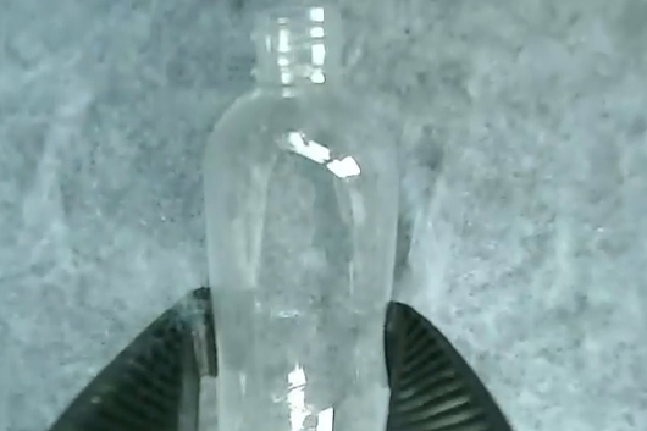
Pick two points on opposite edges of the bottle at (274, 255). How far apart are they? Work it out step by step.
Actual span ≈ 4.5 cm
Edge pixels: (208, 255), (393, 255)
Span in pixels = 393 - 208 = 185 px
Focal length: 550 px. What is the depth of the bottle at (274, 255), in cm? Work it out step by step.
Distance = focal length · actual span / span in pixels = 550 · 4.5 / 185 = 13.4 cm
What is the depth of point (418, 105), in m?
0.127
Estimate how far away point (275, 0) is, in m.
0.122
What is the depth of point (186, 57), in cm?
12.5
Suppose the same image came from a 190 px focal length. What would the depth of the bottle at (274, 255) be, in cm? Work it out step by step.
Distance = focal length · actual span / span in pixels = 190 · 4.5 / 185 = 4.6 cm
